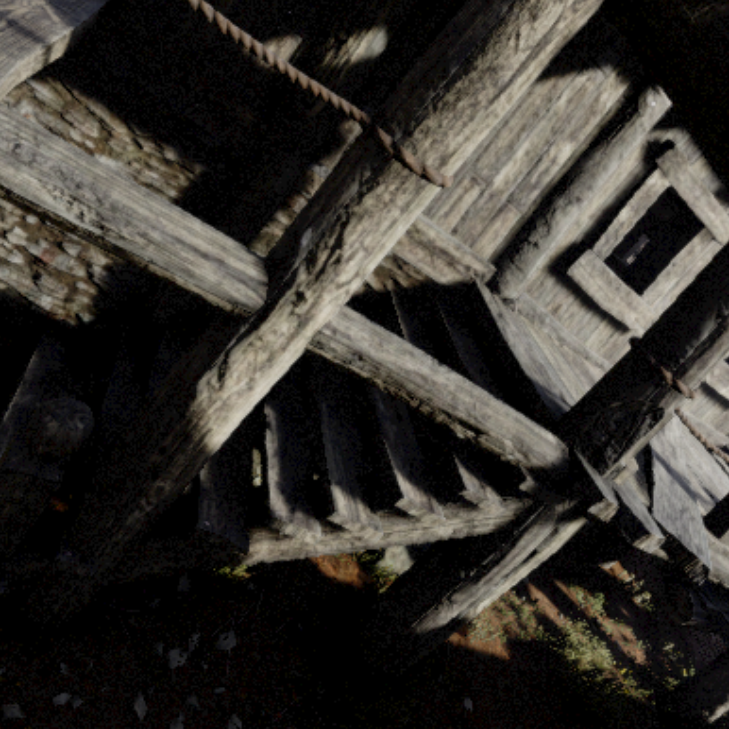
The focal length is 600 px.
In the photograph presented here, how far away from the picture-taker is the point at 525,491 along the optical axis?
12.9 ft

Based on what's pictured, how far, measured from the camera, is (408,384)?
3185 millimetres

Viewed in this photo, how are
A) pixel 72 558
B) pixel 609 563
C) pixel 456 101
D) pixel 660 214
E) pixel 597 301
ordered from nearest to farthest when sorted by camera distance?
pixel 456 101 < pixel 72 558 < pixel 597 301 < pixel 609 563 < pixel 660 214

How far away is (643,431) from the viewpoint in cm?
378

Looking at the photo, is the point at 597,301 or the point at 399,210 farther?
the point at 597,301

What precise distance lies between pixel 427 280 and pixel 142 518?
3.19m

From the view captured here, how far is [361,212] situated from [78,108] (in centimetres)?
273

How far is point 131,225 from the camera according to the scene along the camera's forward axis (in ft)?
7.88

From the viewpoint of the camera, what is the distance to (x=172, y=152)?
4363mm

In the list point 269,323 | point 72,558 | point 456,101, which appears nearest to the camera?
point 456,101

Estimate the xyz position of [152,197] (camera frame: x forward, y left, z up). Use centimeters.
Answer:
(245, 88, 69)

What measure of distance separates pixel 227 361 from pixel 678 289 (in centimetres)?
537

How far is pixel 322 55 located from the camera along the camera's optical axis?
160 inches

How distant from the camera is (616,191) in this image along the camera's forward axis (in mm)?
5492

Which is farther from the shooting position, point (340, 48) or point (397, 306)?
point (397, 306)

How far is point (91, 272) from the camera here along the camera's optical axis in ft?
15.7

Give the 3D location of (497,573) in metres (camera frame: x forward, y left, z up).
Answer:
(4.15, -0.89, -1.37)

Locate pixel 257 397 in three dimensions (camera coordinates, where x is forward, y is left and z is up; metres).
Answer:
(3.03, 0.53, -0.15)

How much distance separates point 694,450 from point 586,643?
8.00 feet

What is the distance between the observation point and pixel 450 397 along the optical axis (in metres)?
3.31

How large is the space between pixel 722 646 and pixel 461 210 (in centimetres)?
877

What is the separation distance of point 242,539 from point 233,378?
3.75ft

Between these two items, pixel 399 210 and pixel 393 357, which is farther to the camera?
pixel 393 357
